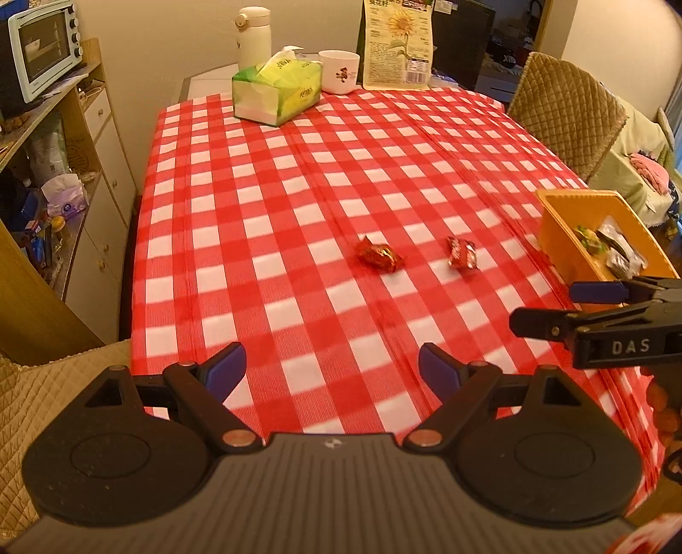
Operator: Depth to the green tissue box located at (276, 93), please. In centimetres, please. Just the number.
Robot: 42.8
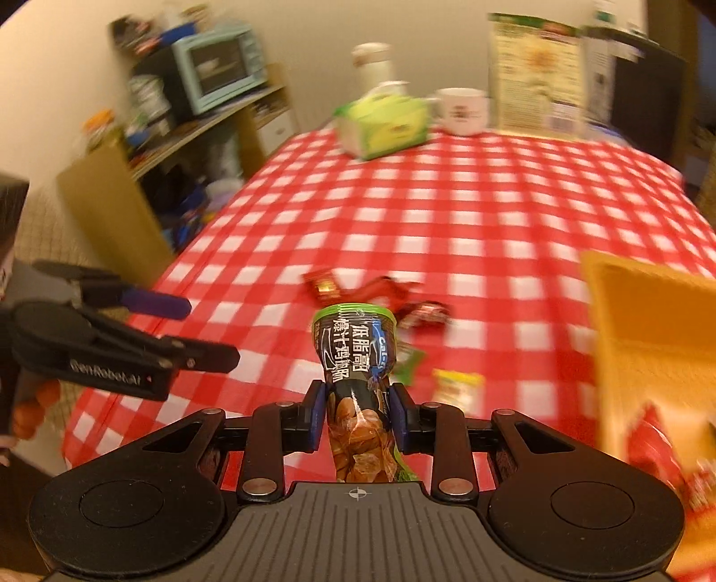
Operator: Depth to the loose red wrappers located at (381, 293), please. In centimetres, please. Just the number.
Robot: 26.0
